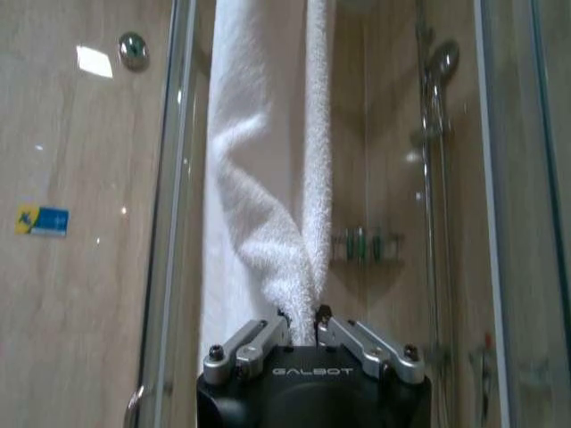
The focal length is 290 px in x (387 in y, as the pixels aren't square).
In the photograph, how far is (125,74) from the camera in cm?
95.6

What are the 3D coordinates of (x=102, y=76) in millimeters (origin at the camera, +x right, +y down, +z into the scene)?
(-594, -341, 931)

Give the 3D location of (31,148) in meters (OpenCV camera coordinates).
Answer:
(-0.741, -0.150, 0.842)

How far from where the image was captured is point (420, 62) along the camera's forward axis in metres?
0.975

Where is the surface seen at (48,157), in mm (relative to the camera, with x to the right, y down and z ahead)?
(-699, -132, 850)

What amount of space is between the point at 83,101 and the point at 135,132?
0.534 feet

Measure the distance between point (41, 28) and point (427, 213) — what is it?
4.275 ft

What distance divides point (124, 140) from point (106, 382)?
54.6 centimetres

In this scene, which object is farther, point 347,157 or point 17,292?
point 347,157

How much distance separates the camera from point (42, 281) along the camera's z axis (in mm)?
802

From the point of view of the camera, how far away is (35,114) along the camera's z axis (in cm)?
85.8

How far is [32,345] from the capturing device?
0.778 metres

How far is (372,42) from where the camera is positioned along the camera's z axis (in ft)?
4.050

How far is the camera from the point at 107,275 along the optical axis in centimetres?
85.1

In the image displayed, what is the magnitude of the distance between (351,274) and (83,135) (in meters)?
0.956

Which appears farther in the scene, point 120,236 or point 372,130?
point 372,130

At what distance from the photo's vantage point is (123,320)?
0.849 m

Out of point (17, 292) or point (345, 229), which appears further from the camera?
point (345, 229)

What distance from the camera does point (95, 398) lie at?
0.806 metres

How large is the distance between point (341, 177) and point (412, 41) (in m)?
0.436

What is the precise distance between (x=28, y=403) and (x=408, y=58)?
1.391 meters
